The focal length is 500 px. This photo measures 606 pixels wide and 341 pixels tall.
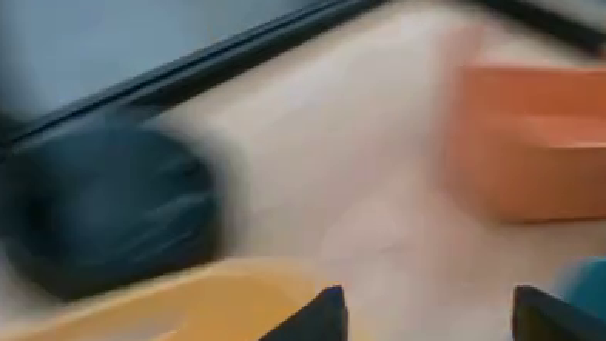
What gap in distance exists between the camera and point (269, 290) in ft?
0.60

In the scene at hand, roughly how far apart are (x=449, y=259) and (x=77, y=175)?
214 mm

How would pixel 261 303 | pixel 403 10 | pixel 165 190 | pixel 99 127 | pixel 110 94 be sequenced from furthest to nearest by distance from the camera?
pixel 403 10 > pixel 110 94 > pixel 99 127 > pixel 165 190 > pixel 261 303

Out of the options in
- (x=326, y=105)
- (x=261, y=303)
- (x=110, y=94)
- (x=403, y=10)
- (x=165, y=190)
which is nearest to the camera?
(x=261, y=303)

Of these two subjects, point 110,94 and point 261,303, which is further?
point 110,94

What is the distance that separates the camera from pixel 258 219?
1.027 feet

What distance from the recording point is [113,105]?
1.169 ft

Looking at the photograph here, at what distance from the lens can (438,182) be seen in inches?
13.84

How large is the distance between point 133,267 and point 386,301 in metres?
0.13

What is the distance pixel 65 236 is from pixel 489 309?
8.83 inches

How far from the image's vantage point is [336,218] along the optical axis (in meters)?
0.32

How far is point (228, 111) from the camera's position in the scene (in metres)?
0.40

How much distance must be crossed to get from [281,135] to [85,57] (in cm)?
193.3

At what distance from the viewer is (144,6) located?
245.5 centimetres

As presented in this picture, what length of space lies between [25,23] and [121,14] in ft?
1.18

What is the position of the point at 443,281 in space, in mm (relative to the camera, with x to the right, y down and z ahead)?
(83, 66, 284)

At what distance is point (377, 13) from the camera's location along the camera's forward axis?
0.56m

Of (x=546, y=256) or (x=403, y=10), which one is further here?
(x=403, y=10)

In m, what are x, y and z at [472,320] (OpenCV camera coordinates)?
(0.095, 0.084, 0.265)

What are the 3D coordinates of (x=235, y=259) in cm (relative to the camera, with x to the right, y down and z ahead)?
(-3.7, 5.1, 28.8)

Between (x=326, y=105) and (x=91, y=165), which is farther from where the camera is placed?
(x=326, y=105)

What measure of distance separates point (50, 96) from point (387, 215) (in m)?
1.83

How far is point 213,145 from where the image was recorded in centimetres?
36.3
